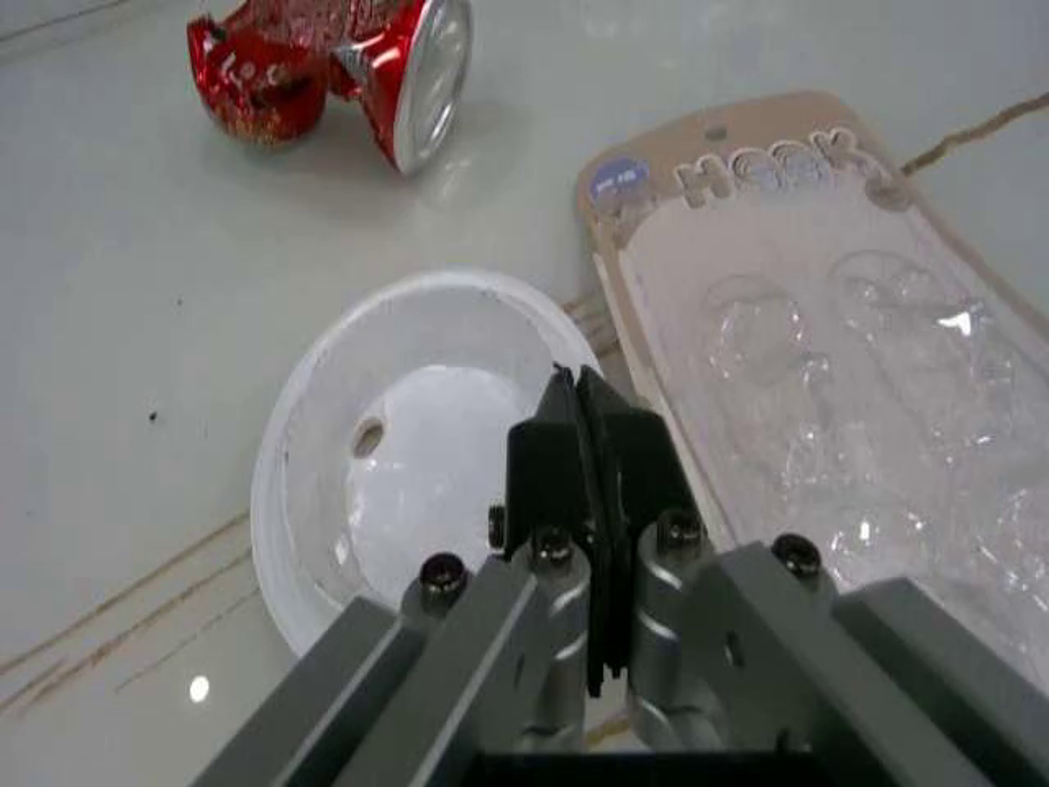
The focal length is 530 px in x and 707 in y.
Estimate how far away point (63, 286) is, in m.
0.218
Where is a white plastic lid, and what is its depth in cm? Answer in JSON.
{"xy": [402, 476], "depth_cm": 15.4}
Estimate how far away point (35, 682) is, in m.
0.142
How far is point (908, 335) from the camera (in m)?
0.151
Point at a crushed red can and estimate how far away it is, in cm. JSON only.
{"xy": [328, 68], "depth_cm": 19.7}
